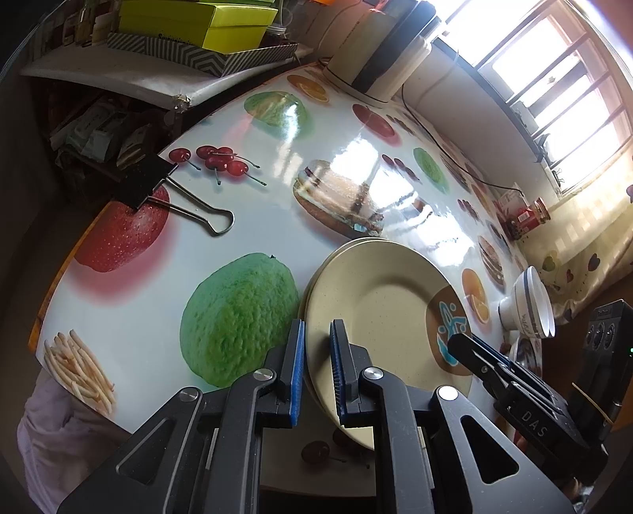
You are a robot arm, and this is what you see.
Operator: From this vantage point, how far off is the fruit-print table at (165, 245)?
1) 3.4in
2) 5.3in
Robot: 2)
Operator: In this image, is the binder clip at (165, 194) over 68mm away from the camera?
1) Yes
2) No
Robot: 1)
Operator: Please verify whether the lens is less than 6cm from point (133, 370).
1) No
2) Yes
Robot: 1)
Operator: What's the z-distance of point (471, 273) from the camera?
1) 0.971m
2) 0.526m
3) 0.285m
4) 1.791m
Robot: 3)
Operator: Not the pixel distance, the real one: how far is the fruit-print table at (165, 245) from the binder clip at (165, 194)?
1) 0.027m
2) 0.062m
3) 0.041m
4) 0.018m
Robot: 3)
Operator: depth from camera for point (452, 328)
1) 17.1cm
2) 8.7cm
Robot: 1)
